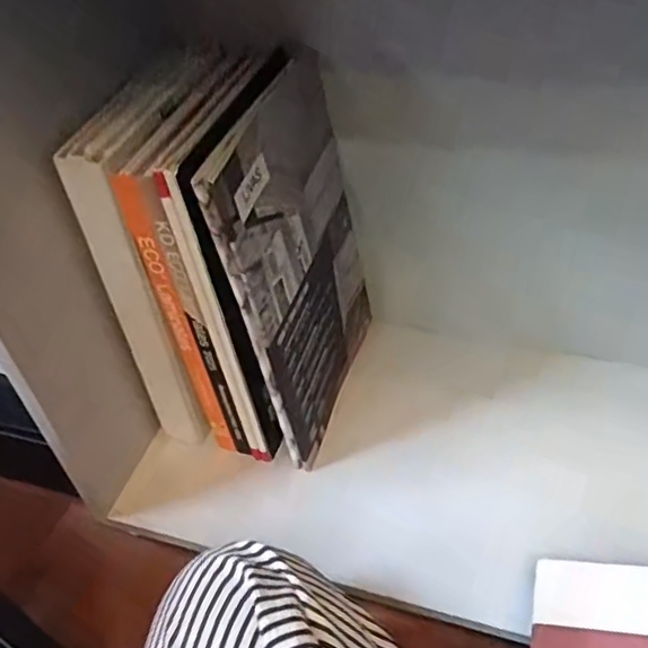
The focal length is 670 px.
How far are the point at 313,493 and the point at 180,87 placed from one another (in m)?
0.413

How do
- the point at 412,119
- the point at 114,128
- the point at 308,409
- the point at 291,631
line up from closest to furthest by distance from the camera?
the point at 291,631 < the point at 114,128 < the point at 308,409 < the point at 412,119

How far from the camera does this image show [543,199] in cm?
77.6

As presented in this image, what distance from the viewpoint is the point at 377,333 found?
789mm

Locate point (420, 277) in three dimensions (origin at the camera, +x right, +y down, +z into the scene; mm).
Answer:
(113, -55, 787)

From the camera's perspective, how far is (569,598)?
20.31 inches

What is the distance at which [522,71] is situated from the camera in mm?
734

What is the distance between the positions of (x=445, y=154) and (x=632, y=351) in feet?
1.017

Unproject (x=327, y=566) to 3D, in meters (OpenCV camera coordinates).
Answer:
(0.004, 0.242, 0.670)

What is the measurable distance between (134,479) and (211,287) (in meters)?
0.279

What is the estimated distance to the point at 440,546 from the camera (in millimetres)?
696

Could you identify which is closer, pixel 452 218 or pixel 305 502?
pixel 305 502

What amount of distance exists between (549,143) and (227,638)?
611 millimetres

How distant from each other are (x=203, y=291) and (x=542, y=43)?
465 mm

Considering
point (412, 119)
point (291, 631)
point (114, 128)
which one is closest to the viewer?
point (291, 631)

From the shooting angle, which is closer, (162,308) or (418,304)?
(162,308)

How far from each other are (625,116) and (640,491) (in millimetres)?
405

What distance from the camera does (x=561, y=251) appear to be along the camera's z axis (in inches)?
30.88

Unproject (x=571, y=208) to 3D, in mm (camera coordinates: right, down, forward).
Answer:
(286, -134, 774)

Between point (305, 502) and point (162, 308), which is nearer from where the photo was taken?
point (162, 308)

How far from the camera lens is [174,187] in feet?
1.571

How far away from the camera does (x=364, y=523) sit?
0.690m

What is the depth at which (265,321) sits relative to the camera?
55.7 centimetres
